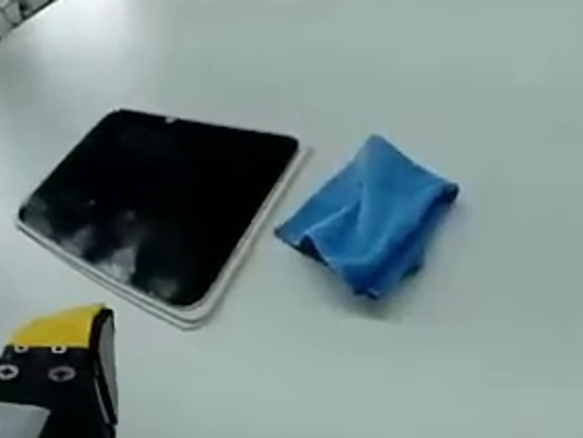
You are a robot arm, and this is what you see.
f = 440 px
What's the depth to the cloth at (368,210)? 9.7 inches.
For my depth test, please say which of the spot at pixel (23,146) and the spot at pixel (467,320) is the farther object. The spot at pixel (23,146).
Looking at this photo, what's the depth of the spot at pixel (96,337)? 4.1 inches.
